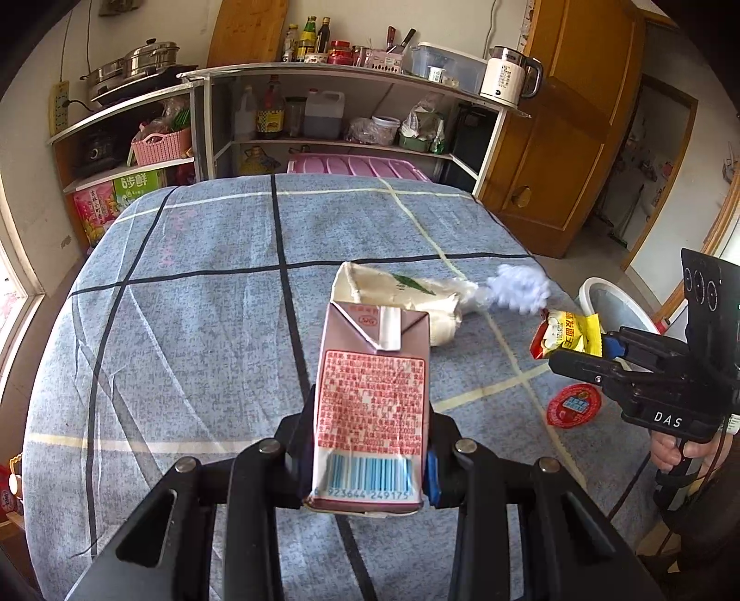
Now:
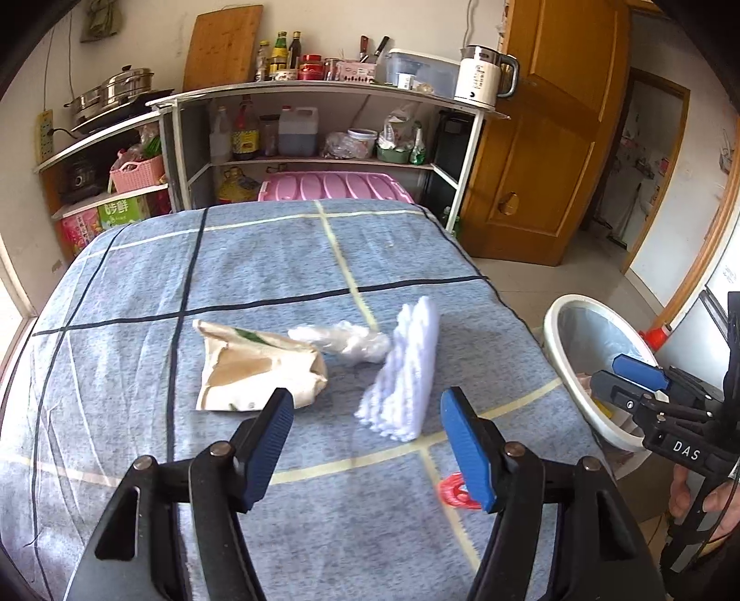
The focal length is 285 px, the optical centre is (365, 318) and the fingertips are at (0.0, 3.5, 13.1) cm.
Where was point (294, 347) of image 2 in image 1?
[443, 293]
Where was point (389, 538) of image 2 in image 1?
[518, 452]
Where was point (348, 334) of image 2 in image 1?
[464, 288]
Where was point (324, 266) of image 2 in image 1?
[410, 234]
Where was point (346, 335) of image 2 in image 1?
[462, 288]
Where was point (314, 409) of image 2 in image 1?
[442, 350]
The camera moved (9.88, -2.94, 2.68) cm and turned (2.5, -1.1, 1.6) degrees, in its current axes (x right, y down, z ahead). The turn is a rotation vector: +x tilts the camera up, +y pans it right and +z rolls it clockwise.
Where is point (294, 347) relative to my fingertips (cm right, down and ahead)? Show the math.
In image 1: (443, 293)
Lens distortion: small
Corrected for the turn = (443, 293) rotated by (-2.5, 1.1, -1.6) degrees = (448, 303)
Shift in x = 448 - 294 = 154 px
Pixels from centre = 448 - 365 = 83 px
Depth = (focal length × move right - pixels from centre × move ahead) / shift = (285 × 9.88 - 83 × 2.68) / 154 = (2815.8 - 222.44) / 154 = 2593.36 / 154 = 16.8 cm
Right of the camera = (x - centre x) × depth / focal length = (294 - 365) × 16.8 / 285 = -4.2 cm
Down from the camera = (y - centre y) × depth / focal length = (347 - 318) × 16.8 / 285 = 1.7 cm
Offset = (right, down, depth) - fingertips = (-4.2, 1.7, 16.8) - (0.0, 3.5, 13.1) = (-4.2, -1.8, 3.7) cm
If I closed now, would that point be between the fingertips? no
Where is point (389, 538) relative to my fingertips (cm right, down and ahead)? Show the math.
In image 1: (518, 452)
Lens distortion: too large to triangulate
Estimated depth ≈ 12.7 cm
Right of the camera ≈ 1.4 cm
Down from the camera ≈ 12.6 cm
Offset = (right, down, depth) - fingertips = (1.4, 12.6, 12.7) - (0.0, 3.5, 13.1) = (1.4, 9.1, -0.4) cm
If I closed now, would that point be between the fingertips? no
